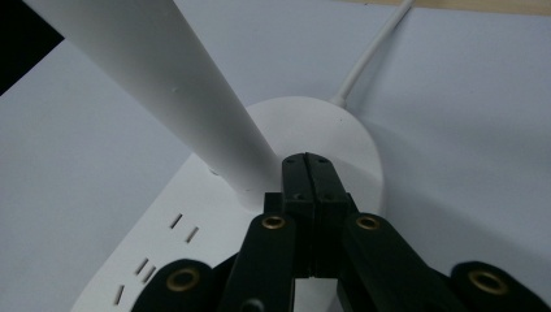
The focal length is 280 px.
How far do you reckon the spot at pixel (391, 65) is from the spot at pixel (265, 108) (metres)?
approx 0.085 metres
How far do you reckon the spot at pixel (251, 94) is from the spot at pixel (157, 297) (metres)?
approx 0.168 metres
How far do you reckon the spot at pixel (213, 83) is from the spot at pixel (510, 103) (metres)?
approx 0.143 metres
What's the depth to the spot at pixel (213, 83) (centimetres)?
It's about 7.5 centimetres away.
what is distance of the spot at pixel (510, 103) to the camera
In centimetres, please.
I'd say 13.6 centimetres.
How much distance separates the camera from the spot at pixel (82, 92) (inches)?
11.9 inches or so.
